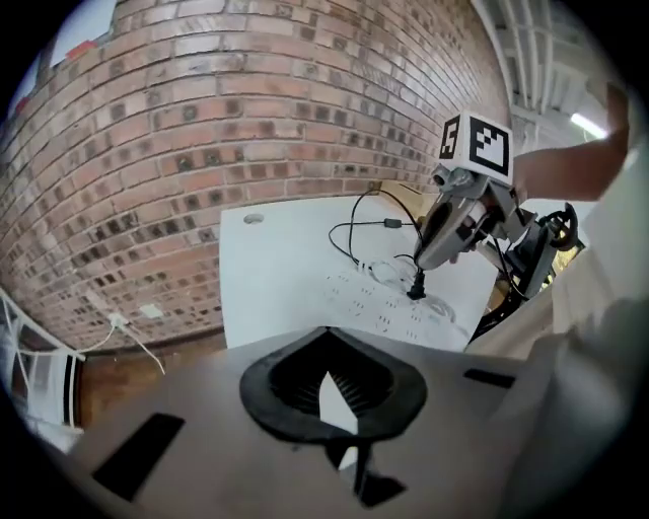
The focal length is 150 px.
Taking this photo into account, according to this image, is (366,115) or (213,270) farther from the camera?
(213,270)

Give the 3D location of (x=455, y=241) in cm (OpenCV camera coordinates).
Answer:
(14.8, -1.6, 14.4)

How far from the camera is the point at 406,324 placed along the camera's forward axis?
7.59 inches

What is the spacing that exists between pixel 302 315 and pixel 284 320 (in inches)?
1.09

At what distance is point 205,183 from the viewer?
13.36 inches

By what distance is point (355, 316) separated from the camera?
0.645 ft

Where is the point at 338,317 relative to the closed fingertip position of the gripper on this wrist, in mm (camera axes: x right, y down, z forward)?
(9, 33, 92)

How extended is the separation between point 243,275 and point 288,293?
0.09m

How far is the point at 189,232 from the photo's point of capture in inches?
15.41

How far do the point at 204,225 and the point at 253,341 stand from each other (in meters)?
0.42

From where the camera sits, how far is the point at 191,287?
50.9 centimetres

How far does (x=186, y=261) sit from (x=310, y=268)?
493 millimetres

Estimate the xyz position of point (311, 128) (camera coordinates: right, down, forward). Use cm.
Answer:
(-4.2, -38.4, 38.3)

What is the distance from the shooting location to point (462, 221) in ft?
0.43

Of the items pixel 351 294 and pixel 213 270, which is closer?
pixel 351 294

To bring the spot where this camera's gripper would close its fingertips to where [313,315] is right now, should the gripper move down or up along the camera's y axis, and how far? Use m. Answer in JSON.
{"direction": "down", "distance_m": 0.036}

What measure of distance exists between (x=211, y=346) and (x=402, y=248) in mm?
1095

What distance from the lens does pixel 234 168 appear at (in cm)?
35.9

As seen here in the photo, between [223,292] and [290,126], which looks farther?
[290,126]

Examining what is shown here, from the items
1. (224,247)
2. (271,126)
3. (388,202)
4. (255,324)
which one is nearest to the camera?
(255,324)

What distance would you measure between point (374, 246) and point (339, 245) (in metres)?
0.09

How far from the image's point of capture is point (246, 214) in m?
0.41

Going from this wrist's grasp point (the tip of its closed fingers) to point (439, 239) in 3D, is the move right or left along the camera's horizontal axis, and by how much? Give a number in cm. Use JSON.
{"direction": "right", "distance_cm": 12.5}

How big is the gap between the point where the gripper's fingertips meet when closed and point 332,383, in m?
0.11

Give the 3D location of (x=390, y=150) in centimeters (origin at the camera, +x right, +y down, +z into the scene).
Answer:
(28.5, -46.0, 56.4)

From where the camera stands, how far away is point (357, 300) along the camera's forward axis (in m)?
0.21

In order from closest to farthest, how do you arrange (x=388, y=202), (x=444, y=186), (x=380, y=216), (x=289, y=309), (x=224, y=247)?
1. (x=444, y=186)
2. (x=289, y=309)
3. (x=224, y=247)
4. (x=380, y=216)
5. (x=388, y=202)
